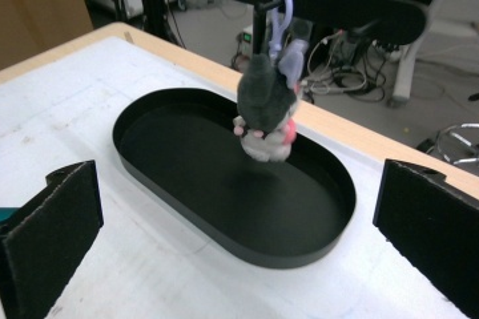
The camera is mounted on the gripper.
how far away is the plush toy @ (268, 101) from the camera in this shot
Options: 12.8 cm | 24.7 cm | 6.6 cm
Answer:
24.7 cm
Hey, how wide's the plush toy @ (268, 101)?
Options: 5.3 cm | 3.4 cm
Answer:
5.3 cm
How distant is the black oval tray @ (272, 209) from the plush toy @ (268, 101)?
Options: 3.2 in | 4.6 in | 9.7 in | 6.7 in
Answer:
4.6 in
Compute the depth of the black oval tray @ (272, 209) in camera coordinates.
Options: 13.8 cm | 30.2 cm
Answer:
30.2 cm
